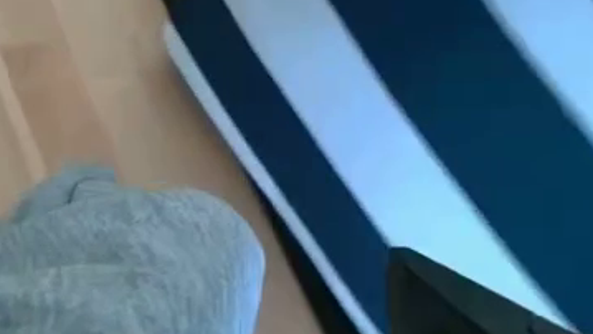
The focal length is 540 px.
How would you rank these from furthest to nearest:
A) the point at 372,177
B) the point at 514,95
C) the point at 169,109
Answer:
the point at 169,109
the point at 372,177
the point at 514,95

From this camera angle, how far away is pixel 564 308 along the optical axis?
0.822 feet

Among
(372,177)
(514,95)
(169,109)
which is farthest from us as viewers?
(169,109)

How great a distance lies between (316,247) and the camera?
0.37 meters

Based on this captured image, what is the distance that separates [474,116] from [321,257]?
0.17 meters

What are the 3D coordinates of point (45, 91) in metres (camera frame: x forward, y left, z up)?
(0.338, 0.164, 0.049)

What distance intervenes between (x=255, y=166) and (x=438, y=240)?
14.4 centimetres

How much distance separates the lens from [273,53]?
0.32 meters

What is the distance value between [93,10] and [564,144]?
329 mm

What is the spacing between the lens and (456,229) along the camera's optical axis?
0.28 meters

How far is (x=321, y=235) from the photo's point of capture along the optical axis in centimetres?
36.2

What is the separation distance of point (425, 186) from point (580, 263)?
0.248 ft

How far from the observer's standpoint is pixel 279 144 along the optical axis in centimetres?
34.8

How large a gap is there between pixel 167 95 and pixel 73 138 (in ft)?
0.29

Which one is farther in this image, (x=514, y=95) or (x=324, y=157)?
(x=324, y=157)

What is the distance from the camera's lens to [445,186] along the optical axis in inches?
10.55

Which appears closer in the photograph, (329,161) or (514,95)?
(514,95)

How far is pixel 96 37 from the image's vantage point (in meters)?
0.39

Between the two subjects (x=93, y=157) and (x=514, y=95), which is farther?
(x=93, y=157)

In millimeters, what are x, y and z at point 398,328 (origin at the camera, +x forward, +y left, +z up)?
(98, -18, -29)

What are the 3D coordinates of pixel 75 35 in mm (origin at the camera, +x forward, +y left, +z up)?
(374, 159, 94)

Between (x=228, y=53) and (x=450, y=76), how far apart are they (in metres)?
0.16

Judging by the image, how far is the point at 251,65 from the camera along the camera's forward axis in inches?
13.14
